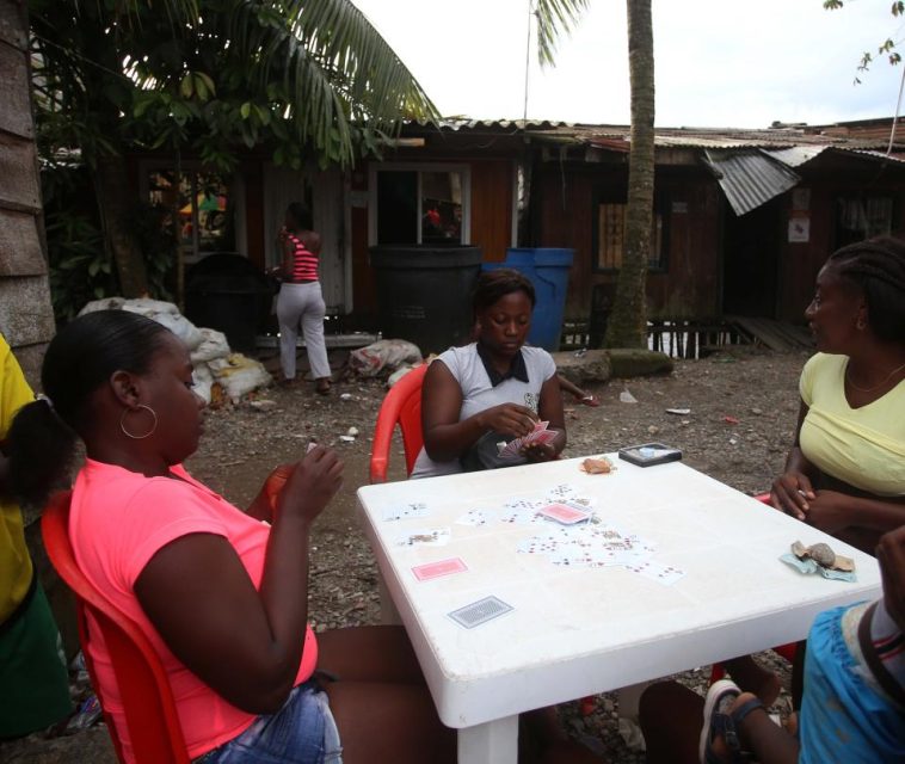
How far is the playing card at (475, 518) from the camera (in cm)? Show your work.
Edge pixels: (456, 522), (493, 514)
True size ≈ 9.7 cm
Apparent size = √((493 - 456)² + (522 - 514)²) = 38 px
Focal length ≈ 710 px
Depth = focal length × true size / apparent size = 710 × 9.7 / 38 = 181.2 cm
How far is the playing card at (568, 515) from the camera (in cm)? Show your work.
Edge pixels: (541, 508), (588, 520)
True size ≈ 12.6 cm
Apparent size = √((588 - 541)² + (520 - 508)²) = 49 px
Depth = focal length × true size / apparent size = 710 × 12.6 / 49 = 182.6 cm
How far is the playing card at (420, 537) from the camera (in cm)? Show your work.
Edge pixels: (397, 539), (449, 535)
True size ≈ 12.6 cm
Apparent size = √((449 - 397)² + (539 - 535)²) = 52 px
Depth = focal length × true size / apparent size = 710 × 12.6 / 52 = 172.0 cm
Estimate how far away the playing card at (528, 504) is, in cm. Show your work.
Edge pixels: (504, 505), (543, 506)
True size ≈ 10.6 cm
Apparent size = √((543 - 504)² + (506 - 505)²) = 39 px
Depth = focal length × true size / apparent size = 710 × 10.6 / 39 = 193.0 cm
